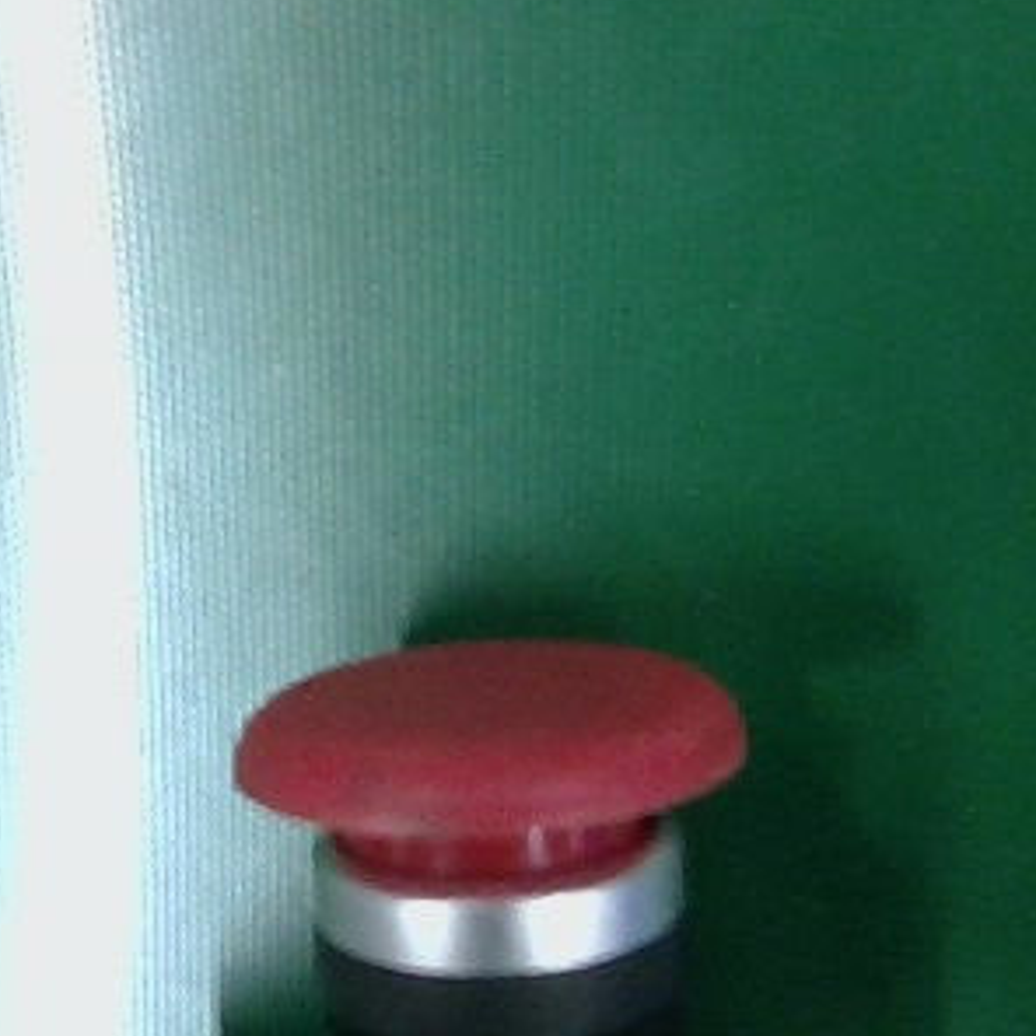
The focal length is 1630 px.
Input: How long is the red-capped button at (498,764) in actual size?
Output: Looks like 3.9cm.
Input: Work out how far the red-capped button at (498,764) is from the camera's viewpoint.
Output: The red-capped button at (498,764) sits about 11.7cm away.
